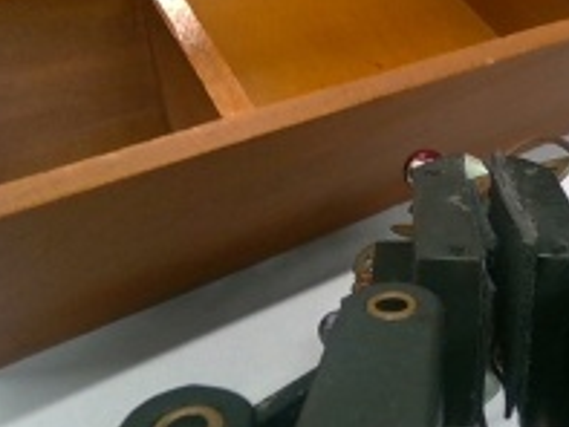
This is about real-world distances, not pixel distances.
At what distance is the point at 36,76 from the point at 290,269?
0.081 metres

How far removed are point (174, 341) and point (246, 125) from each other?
59mm

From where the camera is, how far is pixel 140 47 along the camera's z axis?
0.178 meters

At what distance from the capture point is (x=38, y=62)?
0.170m

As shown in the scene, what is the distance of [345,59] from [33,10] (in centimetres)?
9.9

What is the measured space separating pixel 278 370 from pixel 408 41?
0.132m

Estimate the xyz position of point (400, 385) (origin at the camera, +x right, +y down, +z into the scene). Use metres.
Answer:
(0.011, 0.016, 0.060)

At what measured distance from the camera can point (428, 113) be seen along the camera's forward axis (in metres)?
0.154

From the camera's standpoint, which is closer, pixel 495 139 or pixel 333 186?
pixel 333 186

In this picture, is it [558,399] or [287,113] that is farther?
[287,113]

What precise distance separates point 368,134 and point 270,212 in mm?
30

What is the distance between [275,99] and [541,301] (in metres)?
0.145

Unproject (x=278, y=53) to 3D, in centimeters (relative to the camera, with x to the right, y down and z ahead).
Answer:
(-0.1, -5.5, 22.0)

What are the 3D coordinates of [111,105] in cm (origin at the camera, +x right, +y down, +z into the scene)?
(-4.7, -3.0, 18.7)

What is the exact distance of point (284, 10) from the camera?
0.234 meters

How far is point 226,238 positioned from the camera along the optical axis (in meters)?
0.156

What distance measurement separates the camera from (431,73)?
14.4 centimetres

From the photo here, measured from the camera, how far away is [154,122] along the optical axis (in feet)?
0.639

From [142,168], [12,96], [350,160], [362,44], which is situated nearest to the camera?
[142,168]

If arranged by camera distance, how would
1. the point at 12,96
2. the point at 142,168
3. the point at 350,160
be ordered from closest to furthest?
the point at 142,168, the point at 350,160, the point at 12,96

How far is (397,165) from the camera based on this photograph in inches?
6.56

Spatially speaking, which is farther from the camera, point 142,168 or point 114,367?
point 114,367

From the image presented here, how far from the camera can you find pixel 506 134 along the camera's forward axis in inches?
7.18
